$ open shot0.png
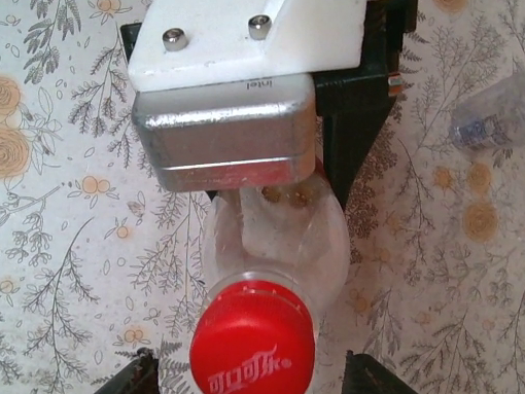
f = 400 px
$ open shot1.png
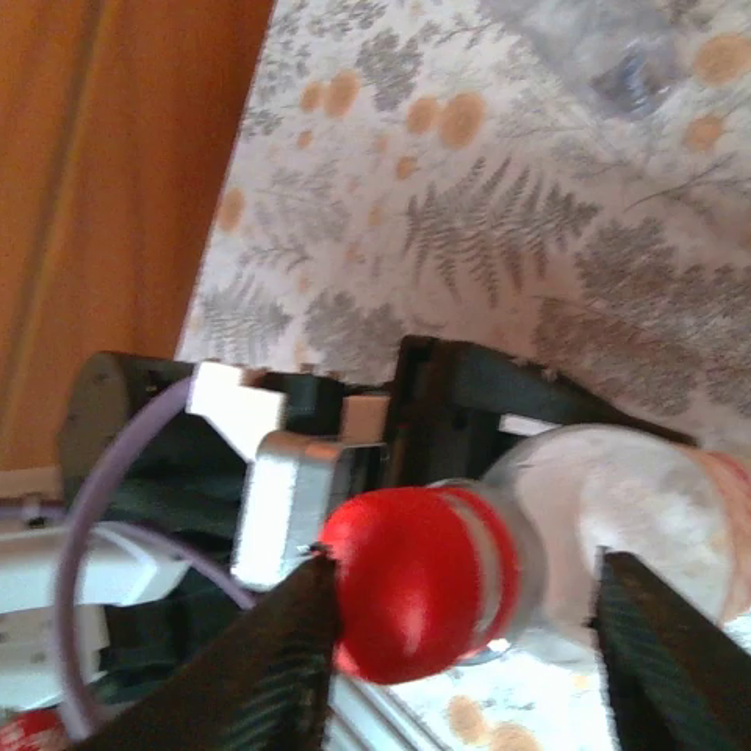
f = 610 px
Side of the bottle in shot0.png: right.
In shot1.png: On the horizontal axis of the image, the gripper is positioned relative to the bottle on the left.
